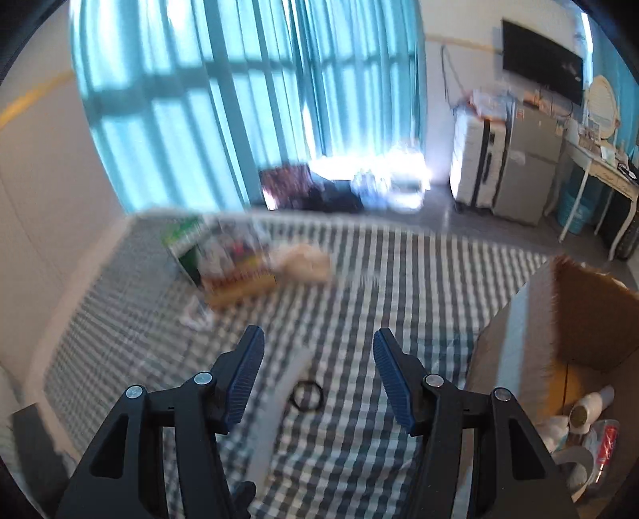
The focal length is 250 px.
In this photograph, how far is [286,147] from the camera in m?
1.625

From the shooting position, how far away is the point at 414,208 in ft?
4.679

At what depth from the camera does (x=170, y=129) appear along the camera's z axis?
29.15 inches

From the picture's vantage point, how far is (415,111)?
4.613 ft

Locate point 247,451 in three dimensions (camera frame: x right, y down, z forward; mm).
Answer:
(-75, 193, 197)

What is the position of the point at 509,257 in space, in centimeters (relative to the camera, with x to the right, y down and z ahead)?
(30.3, -1.5, 30.5)

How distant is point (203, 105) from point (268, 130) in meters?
0.640

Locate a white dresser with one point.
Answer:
[599,168]

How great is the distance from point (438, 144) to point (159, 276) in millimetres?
1824

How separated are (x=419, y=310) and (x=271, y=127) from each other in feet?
5.149

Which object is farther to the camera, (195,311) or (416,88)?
(416,88)

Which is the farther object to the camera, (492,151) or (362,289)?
(492,151)

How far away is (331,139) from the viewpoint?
1830mm

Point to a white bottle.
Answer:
[591,407]

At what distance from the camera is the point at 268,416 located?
0.225 meters

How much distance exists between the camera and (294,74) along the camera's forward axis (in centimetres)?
140.5

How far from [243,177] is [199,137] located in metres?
0.424

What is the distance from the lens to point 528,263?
293 millimetres

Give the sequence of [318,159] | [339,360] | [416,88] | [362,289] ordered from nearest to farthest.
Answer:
[339,360]
[362,289]
[416,88]
[318,159]
